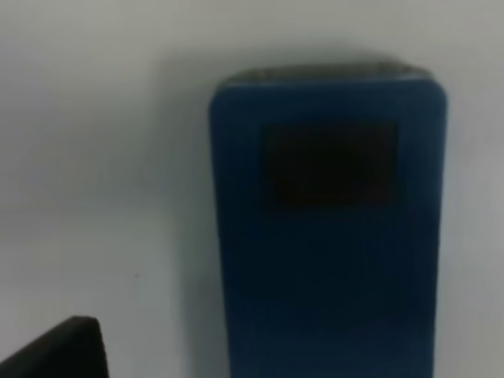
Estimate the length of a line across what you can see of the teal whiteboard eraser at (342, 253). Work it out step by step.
Real span: about 4.7 cm
Edge pixels: (220, 253), (438, 253)
Span in pixels = 438 - 220 = 218 px
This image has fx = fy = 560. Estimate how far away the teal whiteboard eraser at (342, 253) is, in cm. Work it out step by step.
Distance from the camera = focal length * real span / span in pixels = 560 * 4.7 / 218 = 12.1 cm
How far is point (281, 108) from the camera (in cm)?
11.5
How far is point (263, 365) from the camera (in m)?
0.129
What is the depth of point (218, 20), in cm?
13.9
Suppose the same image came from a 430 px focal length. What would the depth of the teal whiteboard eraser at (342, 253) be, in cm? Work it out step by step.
Distance from the camera = focal length * real span / span in pixels = 430 * 4.7 / 218 = 9.3 cm
